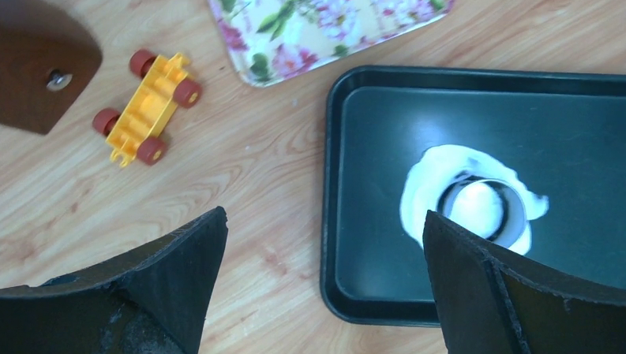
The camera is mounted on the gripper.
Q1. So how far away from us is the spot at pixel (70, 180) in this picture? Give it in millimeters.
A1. ~352mm.

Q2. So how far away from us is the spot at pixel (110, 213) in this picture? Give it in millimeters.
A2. ~352mm.

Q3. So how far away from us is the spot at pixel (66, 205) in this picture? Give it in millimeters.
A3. ~353mm.

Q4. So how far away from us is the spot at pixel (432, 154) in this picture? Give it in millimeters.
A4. ~330mm.

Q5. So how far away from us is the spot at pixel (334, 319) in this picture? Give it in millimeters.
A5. ~346mm.

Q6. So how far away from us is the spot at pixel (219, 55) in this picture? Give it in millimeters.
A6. ~335mm.

